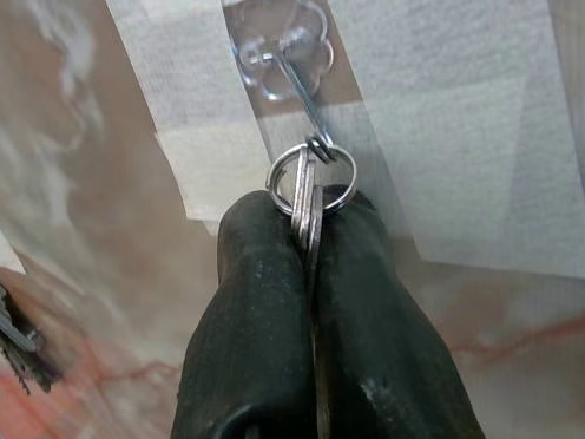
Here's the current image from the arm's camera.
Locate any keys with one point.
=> [308, 205]
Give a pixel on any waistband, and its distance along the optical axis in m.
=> not in the image
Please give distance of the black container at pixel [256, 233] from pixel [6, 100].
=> not visible
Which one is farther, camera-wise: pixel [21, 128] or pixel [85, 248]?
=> pixel [85, 248]
